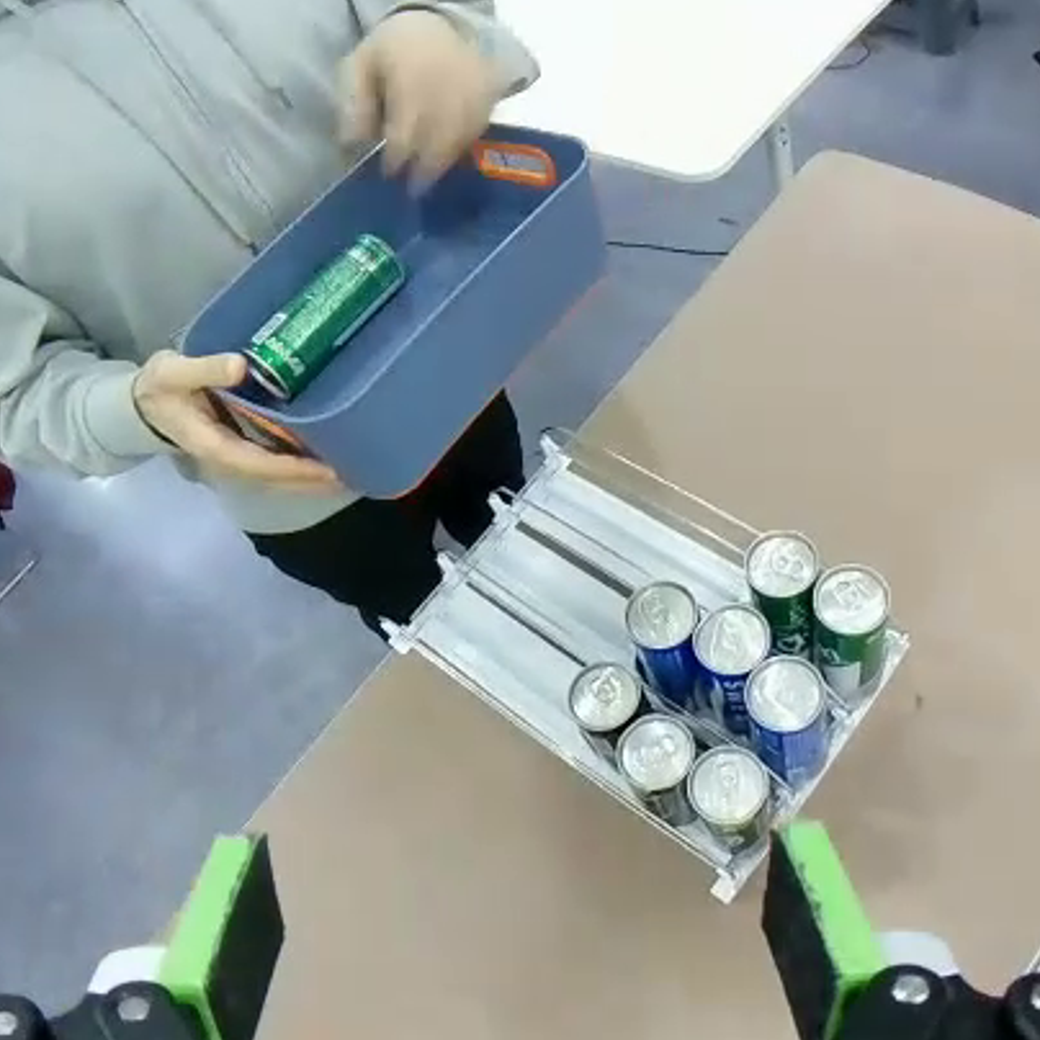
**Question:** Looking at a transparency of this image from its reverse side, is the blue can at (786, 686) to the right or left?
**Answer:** left

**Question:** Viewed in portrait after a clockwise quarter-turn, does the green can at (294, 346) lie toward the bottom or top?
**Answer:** top

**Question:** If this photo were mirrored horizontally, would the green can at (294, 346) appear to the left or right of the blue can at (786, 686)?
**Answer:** right

